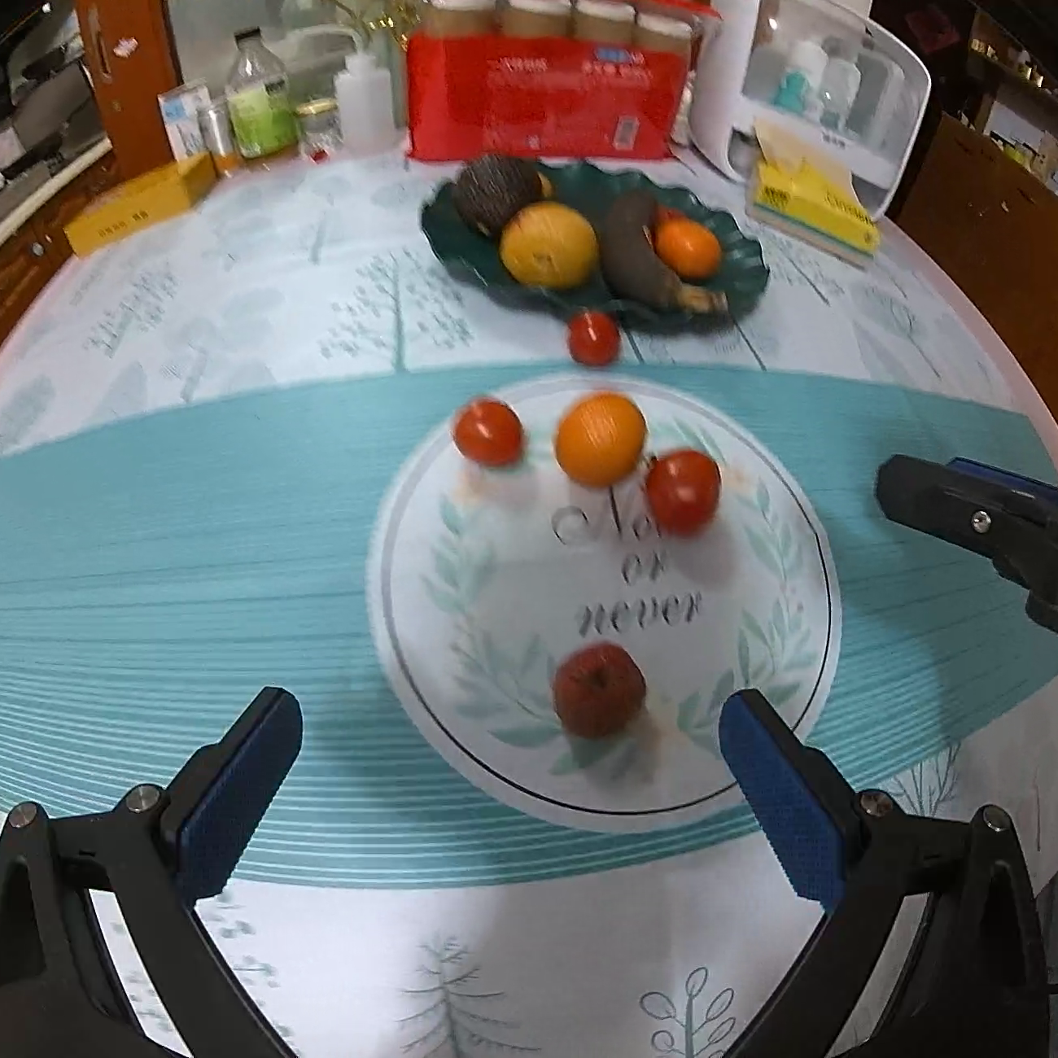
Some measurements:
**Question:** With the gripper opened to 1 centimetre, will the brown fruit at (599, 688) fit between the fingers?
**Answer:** no

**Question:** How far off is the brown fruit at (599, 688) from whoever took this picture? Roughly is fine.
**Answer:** Estimated at 15 centimetres.

